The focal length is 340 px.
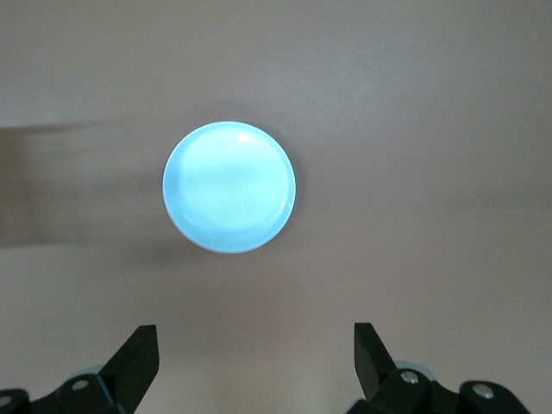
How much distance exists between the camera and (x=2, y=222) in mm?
482

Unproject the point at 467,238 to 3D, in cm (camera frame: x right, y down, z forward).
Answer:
(28.5, 4.5, 50.0)

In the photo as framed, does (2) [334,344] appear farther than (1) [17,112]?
Yes

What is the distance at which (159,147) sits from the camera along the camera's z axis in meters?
0.463

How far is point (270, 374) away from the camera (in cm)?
54.7

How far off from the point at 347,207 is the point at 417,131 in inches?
5.65

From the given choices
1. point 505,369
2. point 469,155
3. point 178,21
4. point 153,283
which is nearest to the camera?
point 178,21

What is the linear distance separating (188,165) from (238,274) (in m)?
0.179

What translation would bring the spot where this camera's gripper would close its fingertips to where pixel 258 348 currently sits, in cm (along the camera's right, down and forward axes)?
(-2.1, 16.7, 37.2)

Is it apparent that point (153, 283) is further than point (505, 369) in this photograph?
No

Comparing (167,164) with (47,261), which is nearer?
(167,164)

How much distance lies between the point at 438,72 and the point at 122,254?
1.699ft

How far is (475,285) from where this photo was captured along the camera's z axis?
0.518 metres

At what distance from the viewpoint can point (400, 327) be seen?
1.743 ft

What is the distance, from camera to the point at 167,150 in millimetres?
464

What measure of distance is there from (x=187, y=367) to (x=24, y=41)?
52.2cm

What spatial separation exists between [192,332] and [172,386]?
0.359 ft

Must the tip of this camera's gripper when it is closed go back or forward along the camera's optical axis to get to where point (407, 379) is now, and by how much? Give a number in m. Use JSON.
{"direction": "back", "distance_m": 0.062}

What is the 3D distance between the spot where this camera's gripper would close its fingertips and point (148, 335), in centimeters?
5.1

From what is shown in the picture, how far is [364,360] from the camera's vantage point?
0.130m

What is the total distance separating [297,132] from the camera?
1.516 feet

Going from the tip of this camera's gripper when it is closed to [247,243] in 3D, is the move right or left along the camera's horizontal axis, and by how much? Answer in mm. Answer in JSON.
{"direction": "left", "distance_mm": 33}

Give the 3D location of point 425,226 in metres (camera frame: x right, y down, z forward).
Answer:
(0.219, 0.027, 0.494)

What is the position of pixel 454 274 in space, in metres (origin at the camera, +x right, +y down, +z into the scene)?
(0.273, 0.103, 0.513)

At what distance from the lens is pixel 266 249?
50.0cm

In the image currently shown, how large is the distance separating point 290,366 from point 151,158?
1.283 feet

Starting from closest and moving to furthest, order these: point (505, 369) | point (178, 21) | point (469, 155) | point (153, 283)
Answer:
point (178, 21) → point (469, 155) → point (153, 283) → point (505, 369)
